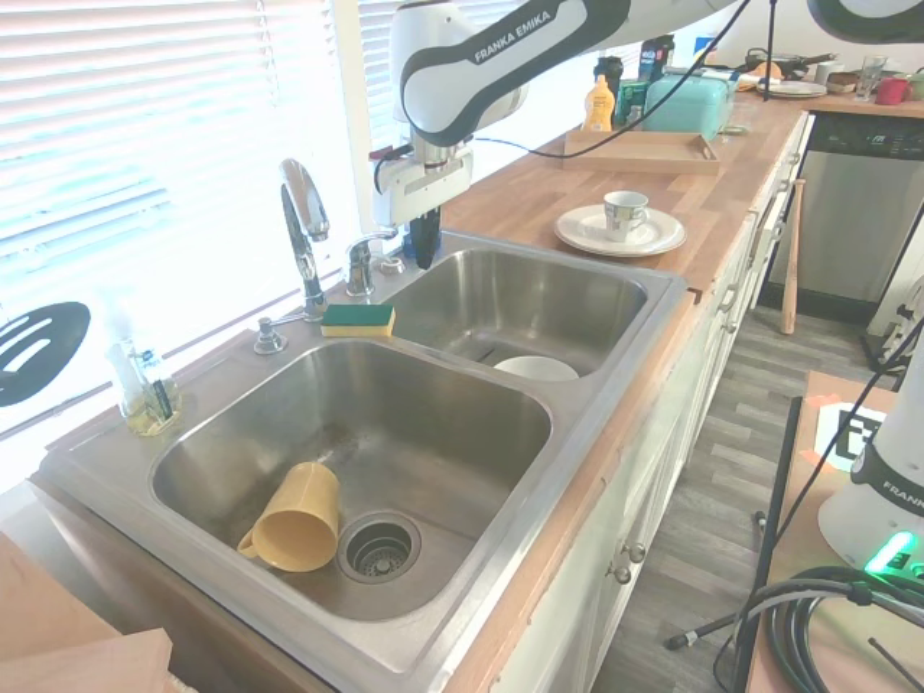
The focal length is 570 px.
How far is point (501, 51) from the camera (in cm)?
54.4
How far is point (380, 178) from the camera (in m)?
0.712
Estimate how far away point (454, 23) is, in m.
0.653
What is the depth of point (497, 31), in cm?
53.9
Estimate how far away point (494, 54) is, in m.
0.548
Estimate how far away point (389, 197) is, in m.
0.721
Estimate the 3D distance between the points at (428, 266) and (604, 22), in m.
0.434
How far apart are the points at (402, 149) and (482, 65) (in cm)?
19.9
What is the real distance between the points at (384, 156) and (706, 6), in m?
0.378
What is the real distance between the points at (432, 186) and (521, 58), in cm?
27.0
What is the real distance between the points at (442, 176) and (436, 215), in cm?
5.9
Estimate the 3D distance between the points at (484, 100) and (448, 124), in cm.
4.6
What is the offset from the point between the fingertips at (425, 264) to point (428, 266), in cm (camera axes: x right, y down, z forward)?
0.5, 0.4, -1.3
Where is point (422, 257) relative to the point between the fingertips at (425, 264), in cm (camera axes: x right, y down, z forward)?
-0.3, -0.8, -1.8
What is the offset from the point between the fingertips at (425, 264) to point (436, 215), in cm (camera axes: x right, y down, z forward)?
2.0, -6.6, -4.2
